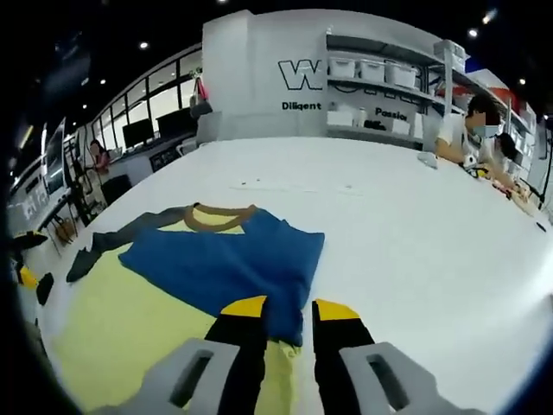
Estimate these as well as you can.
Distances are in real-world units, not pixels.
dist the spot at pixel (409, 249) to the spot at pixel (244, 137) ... 104.4 centimeters
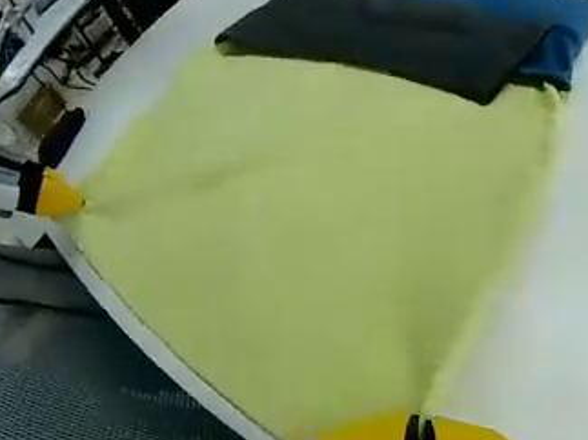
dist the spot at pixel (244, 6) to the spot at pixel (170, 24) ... 17.1 centimeters
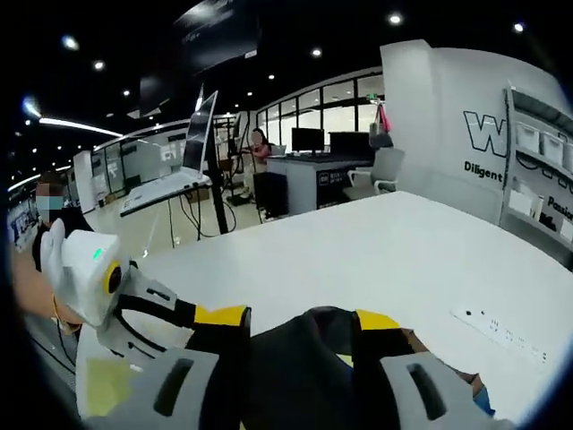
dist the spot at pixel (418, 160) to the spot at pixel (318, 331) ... 238.2 centimeters
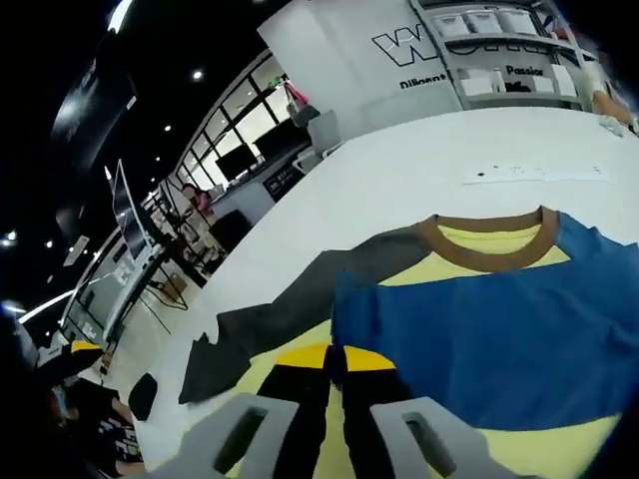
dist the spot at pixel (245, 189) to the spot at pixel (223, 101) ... 270.7 centimeters
